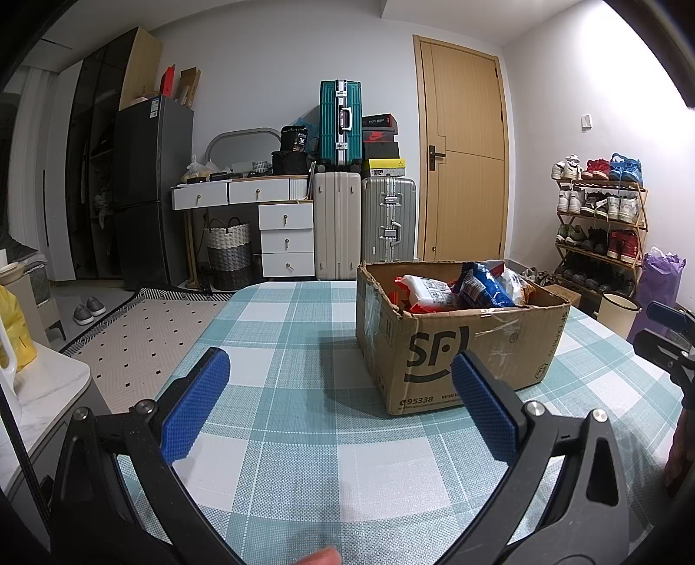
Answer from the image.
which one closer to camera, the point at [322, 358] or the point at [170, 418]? The point at [170, 418] is the nearer one.
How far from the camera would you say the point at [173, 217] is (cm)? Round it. Approximately 191 cm.
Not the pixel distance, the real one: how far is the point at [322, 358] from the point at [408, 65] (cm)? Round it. Roughly 288 cm.
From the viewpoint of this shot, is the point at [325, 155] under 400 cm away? Yes
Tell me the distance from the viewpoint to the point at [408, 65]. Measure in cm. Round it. It's roughly 201 cm from the lens.
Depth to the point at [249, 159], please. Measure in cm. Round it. Approximately 216 cm.
